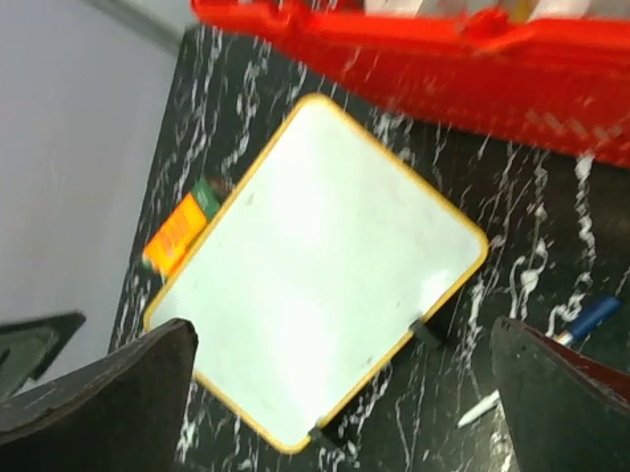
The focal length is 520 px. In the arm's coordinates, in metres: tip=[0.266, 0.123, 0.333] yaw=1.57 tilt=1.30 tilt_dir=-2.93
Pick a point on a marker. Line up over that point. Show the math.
Marker: pixel (606, 305)
Spot straight below the gripper: (613, 405)
Offset right in the image ≈ 0.011 m
Offset up in the image ≈ 0.072 m
Image right, in the arm's axes = (cos(yaw), sin(yaw)) = (cos(1.57), sin(1.57)) = (0.001, 1.000)
Image up, in the arm's axes = (-sin(yaw), cos(yaw)) = (-1.000, 0.001)
Move = offset right * image right + offset up * image up = 0.011 * (0.001, 1.000) + 0.072 * (-1.000, 0.001) = (-0.072, 0.011) m
Goal = tip + move = (0.266, 0.123) + (-0.072, 0.011) = (0.194, 0.134) m
Distance to move = sqrt((-0.072)^2 + 0.011^2) = 0.073 m
Already lined up (within 0.02 m)? 0.073 >= 0.02, so no
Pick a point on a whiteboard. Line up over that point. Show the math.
Whiteboard: pixel (333, 248)
Spot straight below the gripper: (613, 405)
Offset right in the image ≈ -0.189 m
Offset up in the image ≈ 0.145 m
Image right, in the arm's axes = (cos(yaw), sin(yaw)) = (cos(1.57), sin(1.57)) = (0.001, 1.000)
Image up, in the arm's axes = (-sin(yaw), cos(yaw)) = (-1.000, 0.001)
Move = offset right * image right + offset up * image up = -0.189 * (0.001, 1.000) + 0.145 * (-1.000, 0.001) = (-0.145, -0.189) m
Goal = tip + move = (0.266, 0.123) + (-0.145, -0.189) = (0.121, -0.066) m
Distance to move = sqrt((-0.145)^2 + (-0.189)^2) = 0.238 m
Already lined up (within 0.02 m)? 0.238 >= 0.02, so no
